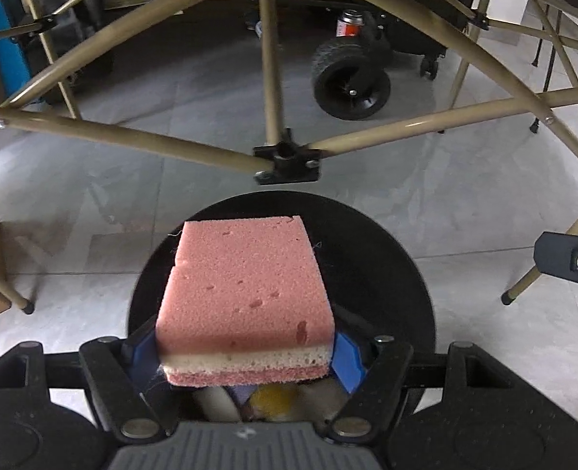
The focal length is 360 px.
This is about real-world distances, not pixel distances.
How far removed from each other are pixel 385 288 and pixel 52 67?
0.310 metres

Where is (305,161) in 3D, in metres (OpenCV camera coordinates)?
(0.013, -0.054, 0.265)

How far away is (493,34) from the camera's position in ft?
3.849

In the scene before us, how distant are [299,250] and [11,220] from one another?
2.320ft

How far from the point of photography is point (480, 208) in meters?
0.669

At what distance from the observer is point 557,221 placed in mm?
671

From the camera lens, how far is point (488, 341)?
520 millimetres

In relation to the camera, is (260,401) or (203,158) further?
(260,401)

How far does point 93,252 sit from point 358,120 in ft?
2.016

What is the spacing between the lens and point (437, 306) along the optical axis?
0.550 m

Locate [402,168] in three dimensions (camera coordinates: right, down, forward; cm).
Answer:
(23.6, -13.5, 71.1)

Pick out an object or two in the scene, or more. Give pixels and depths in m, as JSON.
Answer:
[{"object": "black round trash bin", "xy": [404, 278], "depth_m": 0.277}, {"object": "wheeled cart", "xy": [351, 80], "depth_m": 0.688}, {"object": "pink sponge", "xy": [245, 283], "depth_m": 0.151}]

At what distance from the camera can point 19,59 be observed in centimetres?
67.0

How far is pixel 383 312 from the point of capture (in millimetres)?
319

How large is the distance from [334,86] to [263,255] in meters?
0.655

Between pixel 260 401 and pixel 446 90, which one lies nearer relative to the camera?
pixel 260 401

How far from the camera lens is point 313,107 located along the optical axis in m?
0.797

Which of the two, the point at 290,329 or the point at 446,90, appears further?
the point at 446,90
